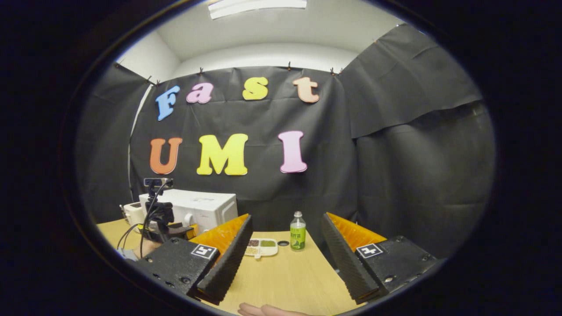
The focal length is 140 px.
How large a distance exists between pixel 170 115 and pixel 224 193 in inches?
32.42

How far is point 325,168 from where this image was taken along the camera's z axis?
0.865 meters

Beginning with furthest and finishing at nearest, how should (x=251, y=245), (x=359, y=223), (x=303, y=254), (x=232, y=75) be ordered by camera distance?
(x=232, y=75)
(x=359, y=223)
(x=251, y=245)
(x=303, y=254)

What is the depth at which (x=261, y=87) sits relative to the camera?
91.2 cm

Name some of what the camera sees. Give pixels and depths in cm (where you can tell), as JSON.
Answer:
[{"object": "wooden table", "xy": [285, 276]}, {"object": "divided food tray", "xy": [262, 247], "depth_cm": 49.7}]

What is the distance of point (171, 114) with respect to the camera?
78.5cm

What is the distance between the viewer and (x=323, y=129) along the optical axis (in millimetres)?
893

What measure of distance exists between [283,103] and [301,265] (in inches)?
40.81

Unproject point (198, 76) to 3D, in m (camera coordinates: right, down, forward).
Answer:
(-0.765, -0.870, 0.859)

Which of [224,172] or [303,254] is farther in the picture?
[224,172]

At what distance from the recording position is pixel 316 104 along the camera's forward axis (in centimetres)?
91.8

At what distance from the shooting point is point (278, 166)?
2.817 feet

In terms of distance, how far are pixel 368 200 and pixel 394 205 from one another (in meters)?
0.201

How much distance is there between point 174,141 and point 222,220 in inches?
31.01

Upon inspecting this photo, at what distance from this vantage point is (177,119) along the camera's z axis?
0.805m

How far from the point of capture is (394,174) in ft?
1.647

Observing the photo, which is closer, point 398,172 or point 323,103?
point 398,172

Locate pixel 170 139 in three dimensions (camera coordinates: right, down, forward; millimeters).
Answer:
(-840, -182, 779)
